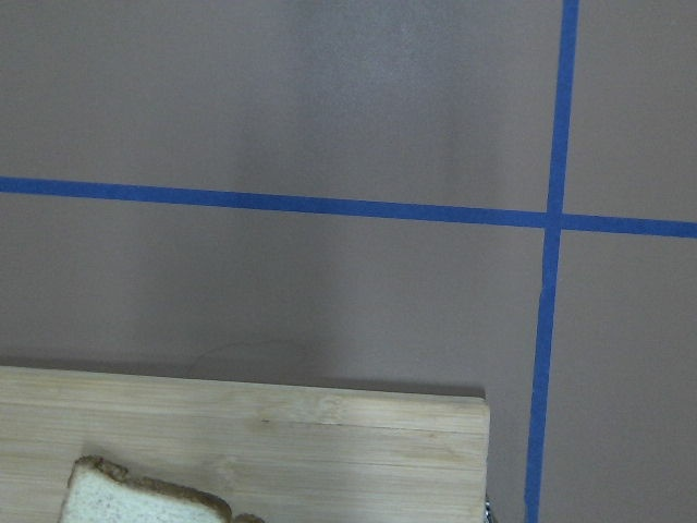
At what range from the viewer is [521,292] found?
324mm

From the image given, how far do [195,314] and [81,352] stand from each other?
80 millimetres

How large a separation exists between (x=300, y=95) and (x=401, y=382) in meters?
0.20

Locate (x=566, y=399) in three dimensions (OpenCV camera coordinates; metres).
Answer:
(0.140, 0.090, 0.324)

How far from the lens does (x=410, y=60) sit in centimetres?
32.3

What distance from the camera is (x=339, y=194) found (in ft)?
1.07

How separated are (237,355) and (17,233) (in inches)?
6.54

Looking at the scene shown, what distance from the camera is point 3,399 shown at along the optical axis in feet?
1.03

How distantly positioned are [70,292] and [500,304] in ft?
0.92

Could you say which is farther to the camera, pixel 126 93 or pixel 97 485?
pixel 126 93

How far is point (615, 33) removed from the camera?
0.32m

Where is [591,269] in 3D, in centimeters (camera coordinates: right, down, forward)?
(15.5, 0.6, 32.2)

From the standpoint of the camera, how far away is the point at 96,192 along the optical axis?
1.080ft

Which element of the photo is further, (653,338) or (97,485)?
(653,338)

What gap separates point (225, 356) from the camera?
329mm

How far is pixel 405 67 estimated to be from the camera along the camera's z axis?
32.3cm

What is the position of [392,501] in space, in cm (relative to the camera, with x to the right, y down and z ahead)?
(2.6, 15.0, 31.2)

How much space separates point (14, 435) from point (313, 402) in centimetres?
18.9

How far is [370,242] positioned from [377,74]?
0.11 meters

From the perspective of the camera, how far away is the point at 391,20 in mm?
323
